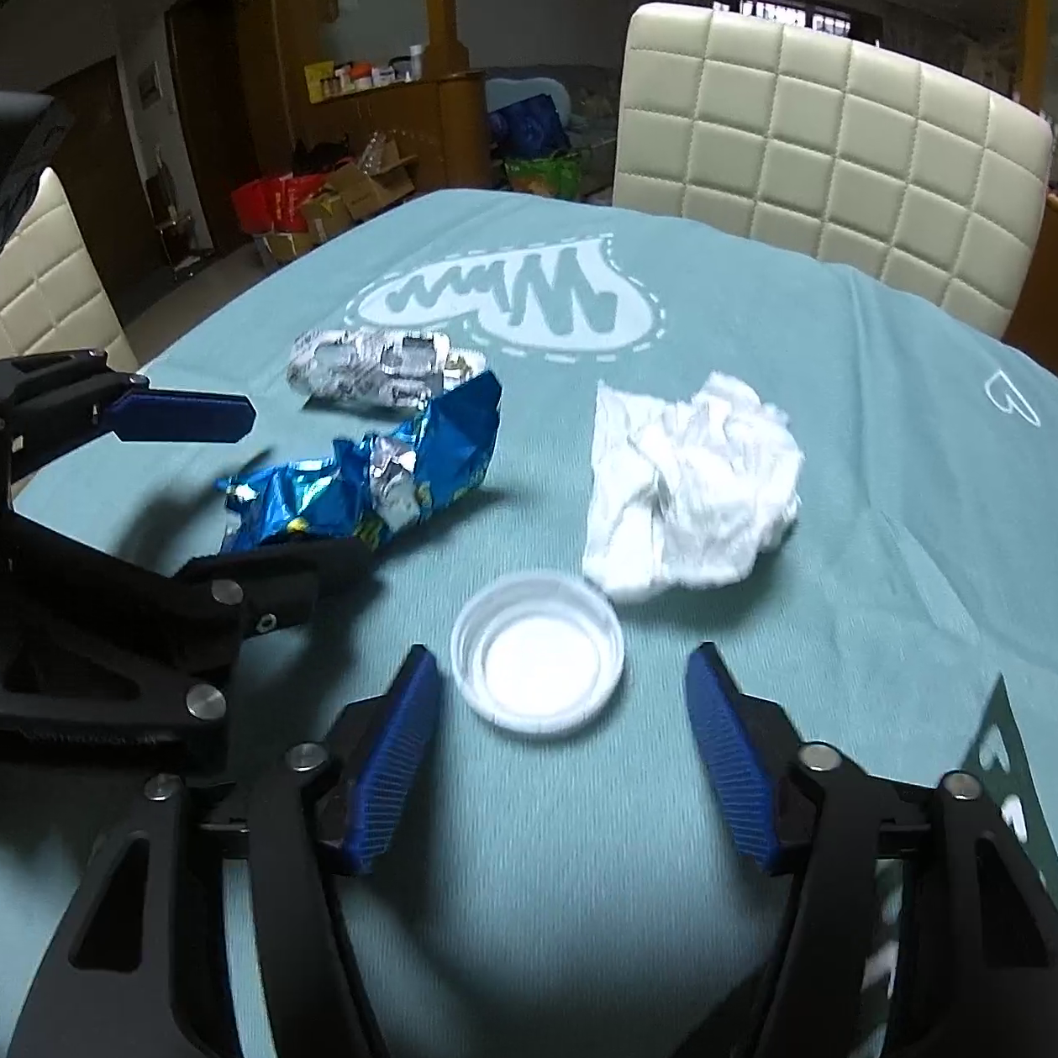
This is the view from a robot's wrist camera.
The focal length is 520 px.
Width of the white plastic lid at (536, 644) please. Reply in plain English.
The estimated width of the white plastic lid at (536, 644) is 41 mm.

I need the actual distance from the white plastic lid at (536, 644) to the white tissue at (695, 485), not the on-screen one. Reply in plain English.
The Euclidean distance from the white plastic lid at (536, 644) to the white tissue at (695, 485) measures 55 mm.

Along the viewing direction, how far away is the white tissue? Reply in plain English.
The depth of the white tissue is 125 mm.

